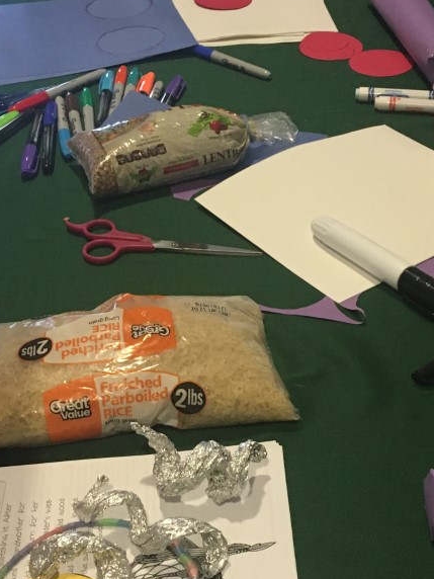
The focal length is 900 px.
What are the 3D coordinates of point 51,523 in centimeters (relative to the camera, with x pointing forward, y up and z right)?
(67, -17, -12)

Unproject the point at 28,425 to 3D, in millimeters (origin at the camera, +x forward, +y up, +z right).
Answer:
(723, -109, -149)

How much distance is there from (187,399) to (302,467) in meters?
0.11

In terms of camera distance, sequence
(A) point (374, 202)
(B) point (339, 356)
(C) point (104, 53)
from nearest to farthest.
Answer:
(B) point (339, 356), (A) point (374, 202), (C) point (104, 53)

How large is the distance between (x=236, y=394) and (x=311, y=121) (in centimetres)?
55

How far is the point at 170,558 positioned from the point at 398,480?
19 cm

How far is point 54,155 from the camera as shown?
1.13m

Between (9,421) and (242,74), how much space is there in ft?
2.42

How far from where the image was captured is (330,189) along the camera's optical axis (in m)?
1.03

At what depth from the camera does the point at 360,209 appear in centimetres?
100

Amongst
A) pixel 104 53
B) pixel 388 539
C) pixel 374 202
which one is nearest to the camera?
pixel 388 539

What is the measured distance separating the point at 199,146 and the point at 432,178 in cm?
27

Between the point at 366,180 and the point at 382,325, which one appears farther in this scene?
the point at 366,180

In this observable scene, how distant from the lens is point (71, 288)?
0.92 metres

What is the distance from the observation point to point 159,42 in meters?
1.36

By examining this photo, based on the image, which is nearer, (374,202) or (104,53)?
(374,202)

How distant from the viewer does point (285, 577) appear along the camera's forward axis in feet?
2.04

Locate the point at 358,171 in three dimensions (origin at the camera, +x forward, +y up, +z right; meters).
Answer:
(1.06, 0.14, 0.17)

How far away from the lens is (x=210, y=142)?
3.47 feet

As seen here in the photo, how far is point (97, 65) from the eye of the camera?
1.32 metres

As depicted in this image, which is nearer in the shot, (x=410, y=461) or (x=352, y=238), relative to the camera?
(x=410, y=461)

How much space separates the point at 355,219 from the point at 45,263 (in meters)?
0.34

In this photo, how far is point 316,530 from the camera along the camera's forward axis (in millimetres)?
658
